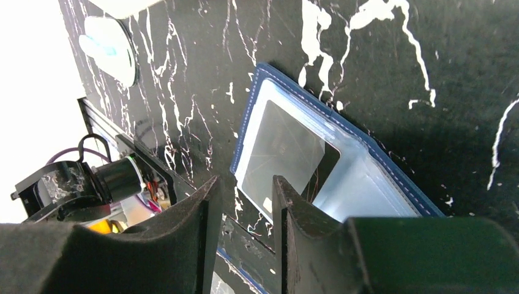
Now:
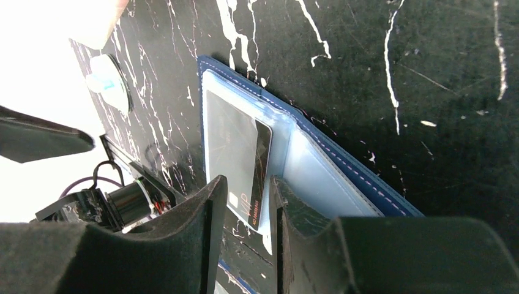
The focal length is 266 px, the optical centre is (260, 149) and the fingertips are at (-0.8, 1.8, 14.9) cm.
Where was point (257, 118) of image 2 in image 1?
[327, 140]
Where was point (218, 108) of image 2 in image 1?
[278, 120]
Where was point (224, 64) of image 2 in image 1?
[289, 76]
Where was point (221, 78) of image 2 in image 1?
[284, 90]
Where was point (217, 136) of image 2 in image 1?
[268, 145]
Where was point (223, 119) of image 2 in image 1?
[282, 132]
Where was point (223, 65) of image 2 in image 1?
[287, 78]
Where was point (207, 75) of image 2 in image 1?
[268, 84]
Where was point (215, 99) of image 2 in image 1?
[278, 111]
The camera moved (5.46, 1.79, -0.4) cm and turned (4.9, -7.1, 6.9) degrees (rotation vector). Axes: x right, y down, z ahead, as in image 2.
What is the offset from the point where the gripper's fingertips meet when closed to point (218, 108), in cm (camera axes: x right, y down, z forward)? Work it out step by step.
Same point in image 1: (278, 120)
Lens distortion: small
Without the rotation = (278, 120) rotated by (-4.9, 7.1, -6.9) degrees = (309, 139)
Parallax in x = 309 - 218 = 91 px
Pixels from centre = 309 - 260 = 49 px
Depth = (focal length · move right - pixels from centre · move ahead) / parallax = (266 · 5.46 - 49 · (-0.4)) / 91 = (1452.36 - (-19.6)) / 91 = 1471.96 / 91 = 16.2 cm
Right of the camera = (x - centre x) · depth / focal length = (218 - 260) · 16.2 / 266 = -2.6 cm
Down from the camera = (y - centre y) · depth / focal length = (108 - 149) · 16.2 / 266 = -2.5 cm
Offset = (right, down, depth) - fingertips = (-2.6, -2.5, 16.2) - (-0.8, 1.8, 14.9) = (-1.8, -4.3, 1.3) cm
Would the fingertips close on that exact spot? no
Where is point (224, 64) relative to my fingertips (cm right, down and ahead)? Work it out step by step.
Same point in image 1: (289, 76)
Lens distortion: small
Without the rotation = (289, 76) rotated by (-4.9, 7.1, -6.9) degrees = (314, 94)
Parallax in x = 314 - 224 = 90 px
Pixels from centre = 314 - 260 = 54 px
Depth = (focal length · move right - pixels from centre · move ahead) / parallax = (266 · 5.46 - 54 · (-0.4)) / 90 = (1452.36 - (-21.6)) / 90 = 1473.96 / 90 = 16.4 cm
Right of the camera = (x - centre x) · depth / focal length = (224 - 260) · 16.4 / 266 = -2.2 cm
Down from the camera = (y - centre y) · depth / focal length = (64 - 149) · 16.4 / 266 = -5.2 cm
Offset = (right, down, depth) - fingertips = (-2.2, -5.2, 16.4) - (-0.8, 1.8, 14.9) = (-1.4, -7.0, 1.5) cm
Would the fingertips close on that exact spot? no
